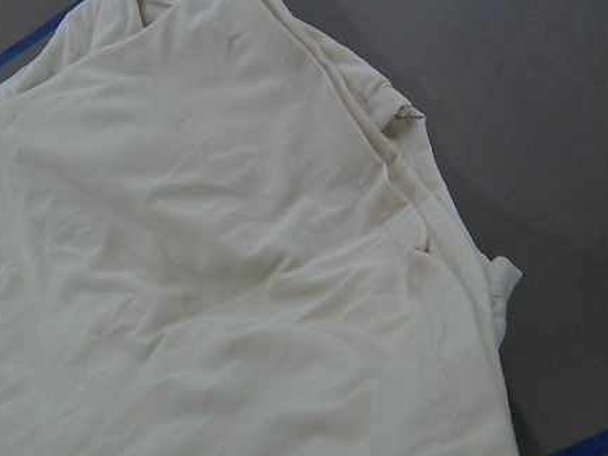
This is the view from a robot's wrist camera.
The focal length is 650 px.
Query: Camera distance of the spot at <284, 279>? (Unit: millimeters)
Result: 352 millimeters
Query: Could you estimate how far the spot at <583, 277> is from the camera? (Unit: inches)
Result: 12 inches
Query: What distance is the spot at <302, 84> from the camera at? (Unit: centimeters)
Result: 38 centimeters
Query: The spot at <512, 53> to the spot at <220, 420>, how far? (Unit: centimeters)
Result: 25 centimeters
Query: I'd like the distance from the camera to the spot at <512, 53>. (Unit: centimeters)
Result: 35 centimeters
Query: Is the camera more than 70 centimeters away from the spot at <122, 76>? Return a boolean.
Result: false
